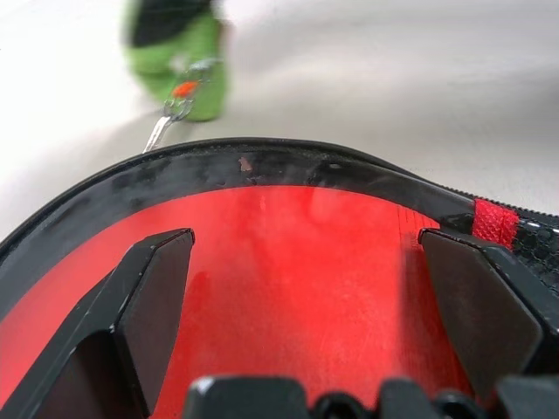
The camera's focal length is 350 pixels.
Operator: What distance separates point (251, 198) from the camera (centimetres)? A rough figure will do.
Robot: 14 centimetres.
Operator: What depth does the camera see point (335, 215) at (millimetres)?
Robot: Close to 126 millimetres.
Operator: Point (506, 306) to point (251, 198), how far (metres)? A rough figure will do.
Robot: Just about 0.09 metres.
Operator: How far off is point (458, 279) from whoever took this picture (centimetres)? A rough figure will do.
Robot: Its depth is about 8 centimetres.
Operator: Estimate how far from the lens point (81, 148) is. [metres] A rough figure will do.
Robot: It's 0.20 metres away.
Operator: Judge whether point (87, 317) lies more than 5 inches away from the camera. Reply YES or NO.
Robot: NO
